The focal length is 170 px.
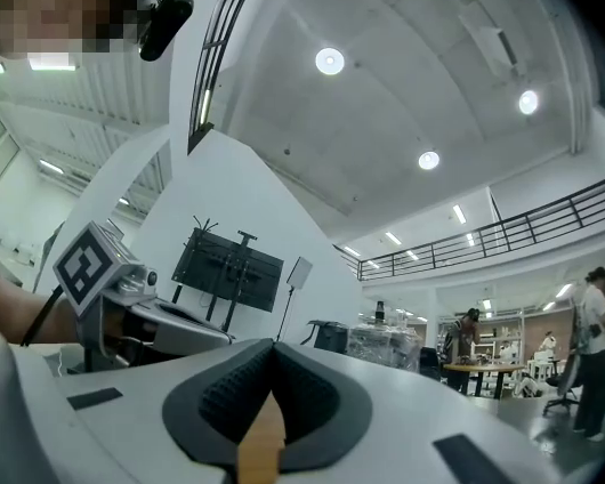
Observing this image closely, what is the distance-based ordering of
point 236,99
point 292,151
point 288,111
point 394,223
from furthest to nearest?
point 394,223 > point 292,151 > point 288,111 > point 236,99

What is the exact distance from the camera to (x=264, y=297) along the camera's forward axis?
1892mm

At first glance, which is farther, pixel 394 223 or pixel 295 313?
pixel 394 223

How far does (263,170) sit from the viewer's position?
2.808 m

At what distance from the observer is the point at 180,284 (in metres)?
1.336

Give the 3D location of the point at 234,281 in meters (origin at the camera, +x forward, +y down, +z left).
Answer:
(1.726, 0.421, 0.725)

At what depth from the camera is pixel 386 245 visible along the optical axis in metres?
6.850

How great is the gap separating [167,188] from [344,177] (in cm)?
482.7

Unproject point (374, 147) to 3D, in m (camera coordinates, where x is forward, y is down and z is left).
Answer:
(4.327, -2.533, -1.987)

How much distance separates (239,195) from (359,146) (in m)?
3.710

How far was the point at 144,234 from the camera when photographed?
155.0cm

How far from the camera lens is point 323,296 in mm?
2751

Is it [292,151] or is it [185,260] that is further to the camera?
[292,151]

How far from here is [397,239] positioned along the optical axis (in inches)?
250.28

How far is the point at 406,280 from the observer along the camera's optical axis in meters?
3.904

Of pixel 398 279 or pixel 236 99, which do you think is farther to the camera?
pixel 398 279

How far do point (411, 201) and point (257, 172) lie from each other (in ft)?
15.590

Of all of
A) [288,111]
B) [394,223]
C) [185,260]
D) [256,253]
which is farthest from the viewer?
[394,223]

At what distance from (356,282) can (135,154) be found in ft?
12.222

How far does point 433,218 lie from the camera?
5.060 meters

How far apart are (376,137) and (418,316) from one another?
17.011 feet

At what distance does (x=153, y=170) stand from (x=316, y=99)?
387.9cm

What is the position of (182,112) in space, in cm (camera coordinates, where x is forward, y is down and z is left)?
(130.9, -138.4, 117.7)
